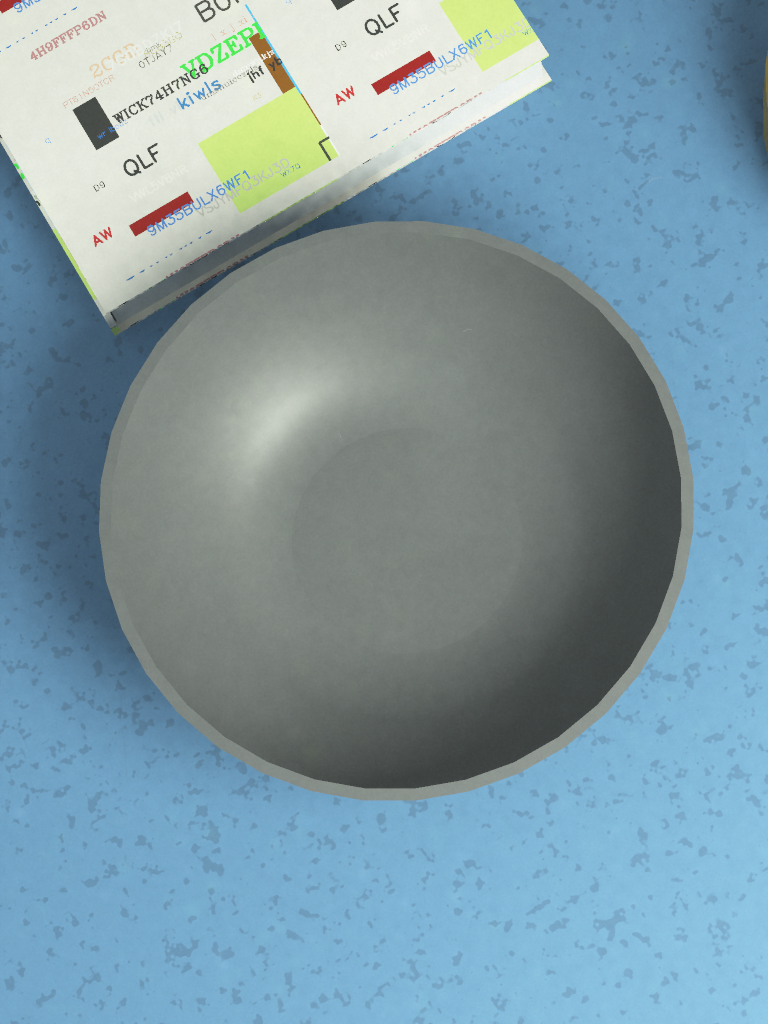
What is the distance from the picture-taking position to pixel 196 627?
0.823 metres

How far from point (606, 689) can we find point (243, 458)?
0.120 meters

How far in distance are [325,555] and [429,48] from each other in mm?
138

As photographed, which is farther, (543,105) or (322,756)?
(543,105)

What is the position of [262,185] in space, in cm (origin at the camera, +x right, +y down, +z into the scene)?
(-3.2, -8.6, 85.1)

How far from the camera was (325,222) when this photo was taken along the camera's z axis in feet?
2.844

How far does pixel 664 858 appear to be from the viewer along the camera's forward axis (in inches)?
32.24

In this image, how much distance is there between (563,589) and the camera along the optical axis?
830 millimetres

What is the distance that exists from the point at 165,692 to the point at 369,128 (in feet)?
0.538

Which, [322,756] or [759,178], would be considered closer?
[322,756]

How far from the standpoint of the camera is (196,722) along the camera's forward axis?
79.4 cm

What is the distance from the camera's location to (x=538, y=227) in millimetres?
861

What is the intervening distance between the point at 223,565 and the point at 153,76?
0.440 feet

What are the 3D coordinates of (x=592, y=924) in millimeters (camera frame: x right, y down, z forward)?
(53, 105, 817)

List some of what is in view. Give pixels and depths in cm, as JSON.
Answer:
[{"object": "bowl", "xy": [396, 510], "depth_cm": 84.2}]

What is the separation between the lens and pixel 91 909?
2.719 ft

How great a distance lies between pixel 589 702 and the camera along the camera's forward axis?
79.5 cm
